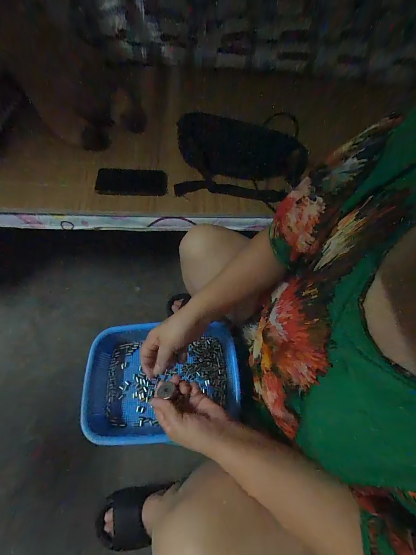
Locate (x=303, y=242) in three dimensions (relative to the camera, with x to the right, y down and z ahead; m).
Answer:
(0.124, -0.046, 0.320)

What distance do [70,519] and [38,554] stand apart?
0.09 meters

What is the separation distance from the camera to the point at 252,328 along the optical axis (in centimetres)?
51.4

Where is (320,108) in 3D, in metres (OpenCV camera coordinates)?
(0.207, -0.311, 0.453)

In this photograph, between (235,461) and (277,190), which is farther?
(277,190)

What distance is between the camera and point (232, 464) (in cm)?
32.3

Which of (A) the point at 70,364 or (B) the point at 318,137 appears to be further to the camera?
(A) the point at 70,364

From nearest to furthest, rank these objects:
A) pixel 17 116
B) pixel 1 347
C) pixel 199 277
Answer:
1. pixel 199 277
2. pixel 17 116
3. pixel 1 347

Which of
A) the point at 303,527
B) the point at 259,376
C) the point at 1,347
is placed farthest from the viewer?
the point at 1,347

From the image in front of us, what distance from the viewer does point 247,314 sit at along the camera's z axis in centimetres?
52.4

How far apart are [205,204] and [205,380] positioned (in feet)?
1.34

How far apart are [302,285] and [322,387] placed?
110 millimetres

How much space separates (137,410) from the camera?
500 millimetres

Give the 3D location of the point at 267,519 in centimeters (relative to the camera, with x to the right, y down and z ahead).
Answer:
(7.2, 29.0, 29.5)

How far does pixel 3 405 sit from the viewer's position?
794 millimetres

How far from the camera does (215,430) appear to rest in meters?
0.34

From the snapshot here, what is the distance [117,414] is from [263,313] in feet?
1.17

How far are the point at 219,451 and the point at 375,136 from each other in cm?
40.4

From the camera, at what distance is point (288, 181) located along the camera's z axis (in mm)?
592

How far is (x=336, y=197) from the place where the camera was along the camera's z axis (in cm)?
26.7

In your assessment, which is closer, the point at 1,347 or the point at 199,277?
the point at 199,277

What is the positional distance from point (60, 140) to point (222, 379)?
705mm

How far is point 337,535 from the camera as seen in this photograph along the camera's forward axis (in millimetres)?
271
